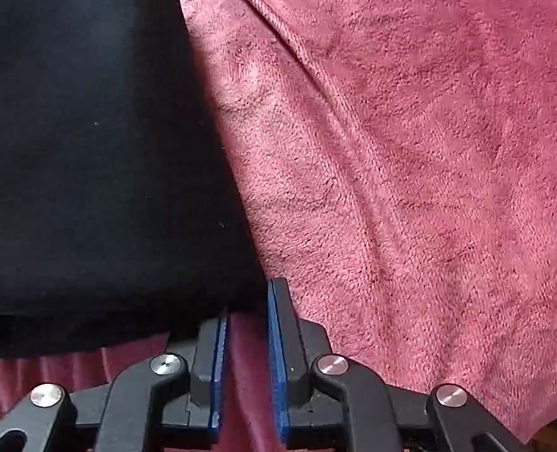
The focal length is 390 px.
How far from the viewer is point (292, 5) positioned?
141 mm

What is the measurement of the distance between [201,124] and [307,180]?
0.037 meters

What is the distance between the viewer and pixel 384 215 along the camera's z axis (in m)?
0.110

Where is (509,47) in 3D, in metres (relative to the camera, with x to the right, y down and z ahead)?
(0.087, -0.062, 0.113)

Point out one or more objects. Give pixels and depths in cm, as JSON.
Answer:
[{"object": "folded black fabric pants", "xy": [45, 137], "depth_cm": 10.1}, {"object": "pink fleece blanket", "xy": [500, 156], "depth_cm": 10.6}, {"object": "pink fleece bedspread", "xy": [468, 93], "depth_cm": 11.3}]

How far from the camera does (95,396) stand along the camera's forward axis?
0.069 m

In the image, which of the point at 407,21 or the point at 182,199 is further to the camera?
the point at 407,21

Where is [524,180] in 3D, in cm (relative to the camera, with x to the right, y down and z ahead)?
(7.6, -1.2, 10.1)

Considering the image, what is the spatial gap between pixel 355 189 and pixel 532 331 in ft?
0.223

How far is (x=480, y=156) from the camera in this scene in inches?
4.23

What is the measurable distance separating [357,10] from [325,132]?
0.186ft

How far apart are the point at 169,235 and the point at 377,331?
0.204 feet

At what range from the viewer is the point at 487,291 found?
9.5 centimetres

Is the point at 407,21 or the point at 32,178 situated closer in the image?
the point at 32,178

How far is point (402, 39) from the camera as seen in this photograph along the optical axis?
0.124 meters

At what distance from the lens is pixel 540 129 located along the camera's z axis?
0.104 meters

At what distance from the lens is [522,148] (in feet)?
0.341

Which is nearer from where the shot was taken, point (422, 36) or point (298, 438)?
point (298, 438)
